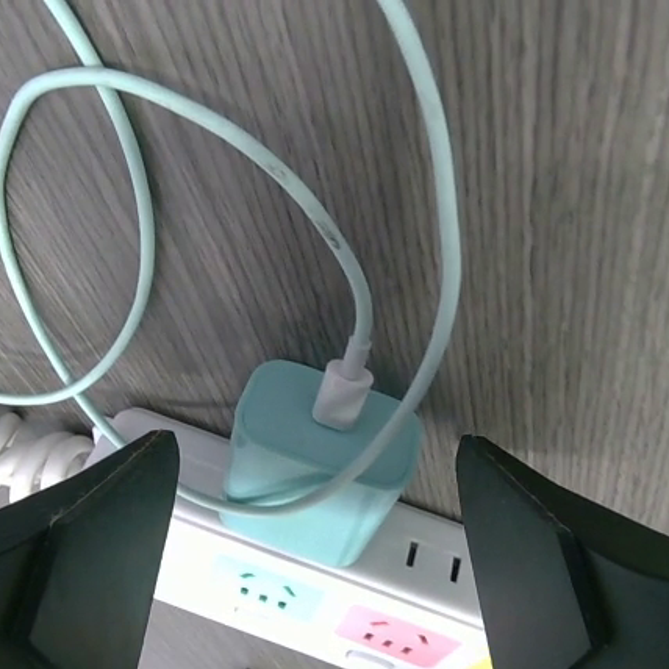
Distance of the teal plug at (282,449) from the gripper fingertips, in centimeters? -> 1.8
